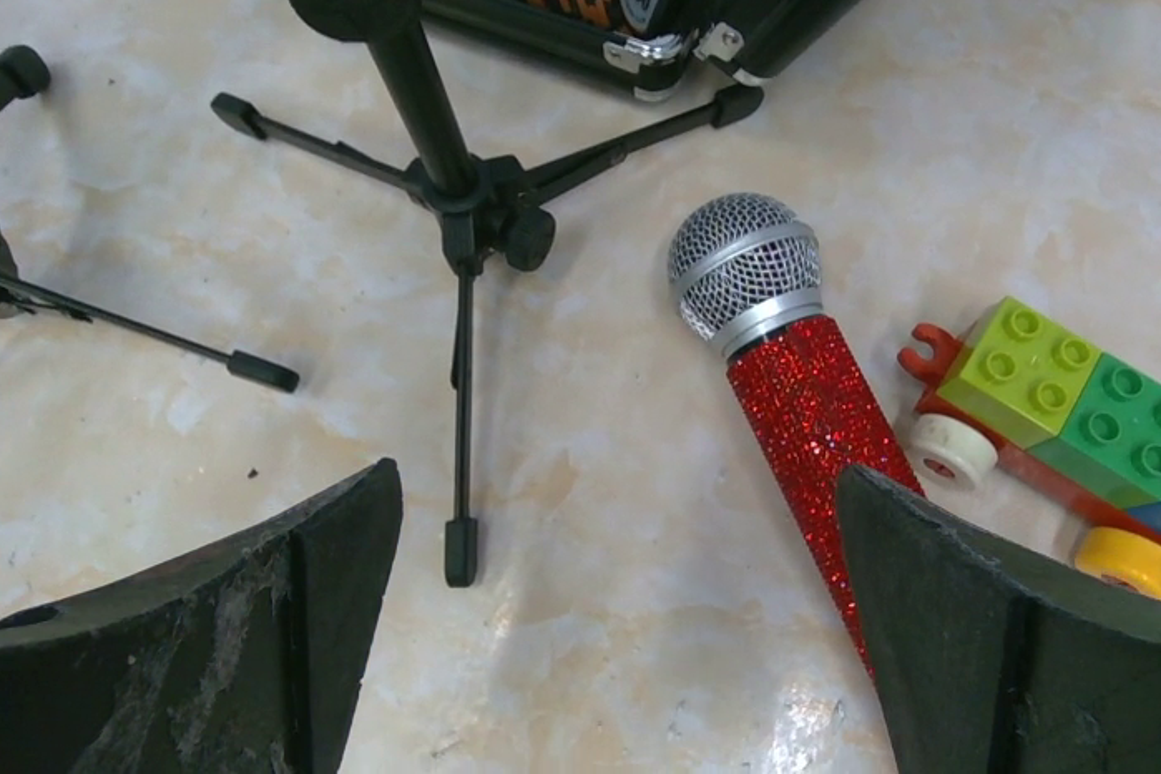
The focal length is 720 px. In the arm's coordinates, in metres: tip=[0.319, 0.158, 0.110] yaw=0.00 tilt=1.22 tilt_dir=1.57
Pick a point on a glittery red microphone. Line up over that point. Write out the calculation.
Glittery red microphone: pixel (746, 266)
Going straight down, the gripper lands at: (624, 543)
Offset right in the picture ~ 0.037 m
Offset up in the picture ~ 0.075 m
Picture right, in the arm's axes = (cos(yaw), sin(yaw)) = (cos(0.00), sin(0.00)) = (1.000, 0.000)
Picture up, in the arm's axes = (-sin(yaw), cos(yaw)) = (0.000, 1.000)
Move = offset right * picture right + offset up * picture up = 0.037 * (1.000, 0.000) + 0.075 * (0.000, 1.000) = (0.037, 0.075) m
New position = tip + move = (0.319, 0.158) + (0.037, 0.075) = (0.356, 0.233) m
Distance to move = sqrt(0.037**2 + 0.075**2) = 0.084 m
Already lined up (within 0.02 m)? 0.084 >= 0.02, so no
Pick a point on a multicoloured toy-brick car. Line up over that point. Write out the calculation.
Multicoloured toy-brick car: pixel (1038, 407)
Going straight down, the gripper lands at: (624, 543)
Offset right in the picture ~ 0.118 m
Offset up in the picture ~ 0.030 m
Picture right, in the arm's axes = (cos(yaw), sin(yaw)) = (cos(0.00), sin(0.00)) = (1.000, 0.000)
Picture up, in the arm's axes = (-sin(yaw), cos(yaw)) = (0.000, 1.000)
Move = offset right * picture right + offset up * picture up = 0.118 * (1.000, 0.000) + 0.030 * (0.000, 1.000) = (0.118, 0.030) m
New position = tip + move = (0.319, 0.158) + (0.118, 0.030) = (0.437, 0.188) m
Distance to move = sqrt(0.118**2 + 0.030**2) = 0.122 m
Already lined up (within 0.02 m)? 0.122 >= 0.02, so no
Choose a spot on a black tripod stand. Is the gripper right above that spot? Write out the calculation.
Black tripod stand: pixel (487, 196)
Going straight down, the gripper lands at: (624, 543)
Offset right in the picture ~ -0.044 m
Offset up in the picture ~ 0.103 m
Picture right, in the arm's axes = (cos(yaw), sin(yaw)) = (cos(0.00), sin(0.00)) = (1.000, 0.000)
Picture up, in the arm's axes = (-sin(yaw), cos(yaw)) = (0.000, 1.000)
Move = offset right * picture right + offset up * picture up = -0.044 * (1.000, 0.000) + 0.103 * (0.000, 1.000) = (-0.044, 0.103) m
New position = tip + move = (0.319, 0.158) + (-0.044, 0.103) = (0.275, 0.261) m
Distance to move = sqrt((-0.044)**2 + 0.103**2) = 0.112 m
Lined up (within 0.02 m)? 0.112 >= 0.02, so no
